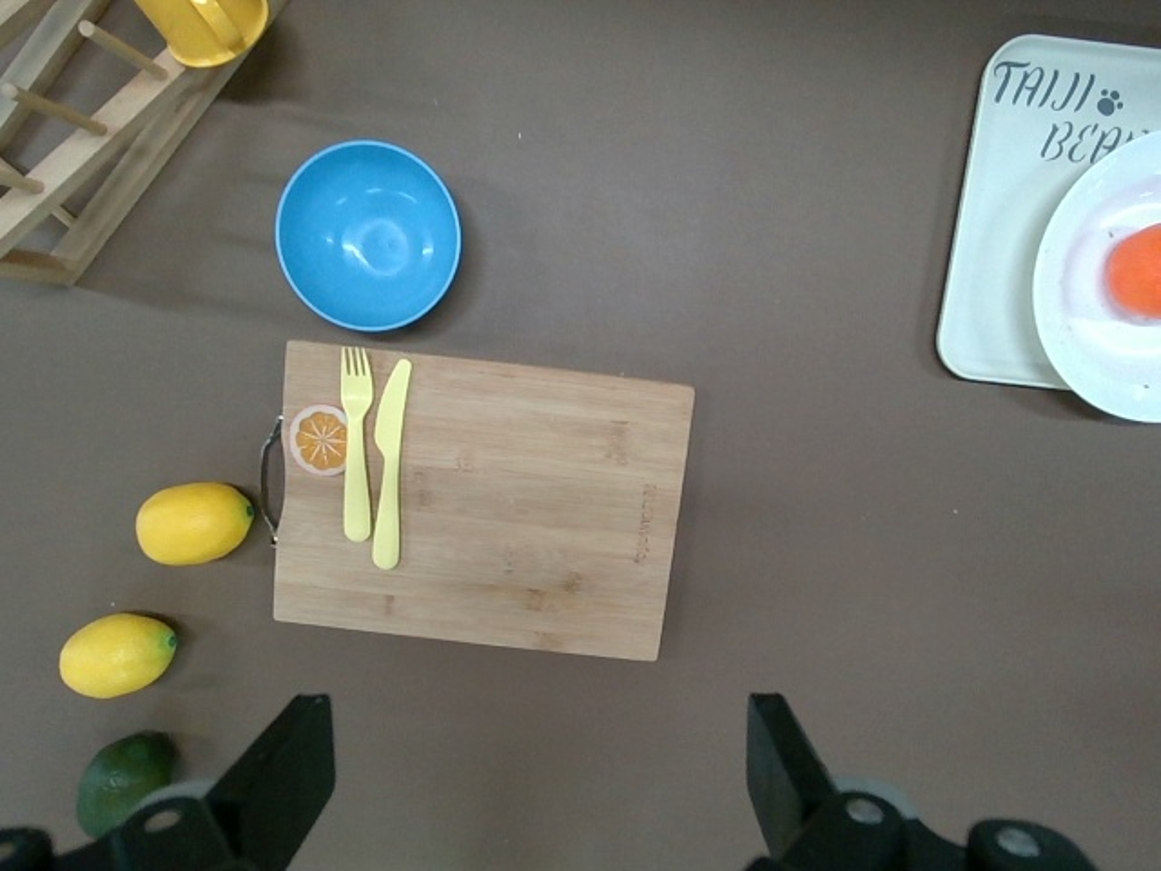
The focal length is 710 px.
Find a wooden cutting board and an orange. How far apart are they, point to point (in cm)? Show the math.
Wooden cutting board: at (541, 476), depth: about 57.4 cm
Orange: at (1134, 262), depth: about 54.5 cm
Gap across the image: about 49.5 cm
Depth gap = 57.4 - 54.5 = 2.9 cm
Straight-line distance = sqrt(gap across the image^2 + depth gap^2) = sqrt(49.5^2 + 2.9^2) = 49.6 cm
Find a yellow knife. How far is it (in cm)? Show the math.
Position in the image: (389, 425)
Edges: (382, 566), (394, 369)
Apparent size = sqrt((394 - 382)^2 + (566 - 369)^2) = 197 px
Actual size: about 16.3 cm
Depth = focal length * actual size / apparent size = 710 * 16.3 / 197 = 58.7 cm
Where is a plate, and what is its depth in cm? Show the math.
Position in the image: (1102, 349)
Edges: (1097, 166), (1097, 405)
Apparent size = 405 - 166 = 239 px
Actual size: about 19.1 cm
Depth = focal length * actual size / apparent size = 710 * 19.1 / 239 = 56.7 cm
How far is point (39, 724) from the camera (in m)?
0.61
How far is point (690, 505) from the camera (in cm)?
59.5
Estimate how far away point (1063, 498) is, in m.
0.60
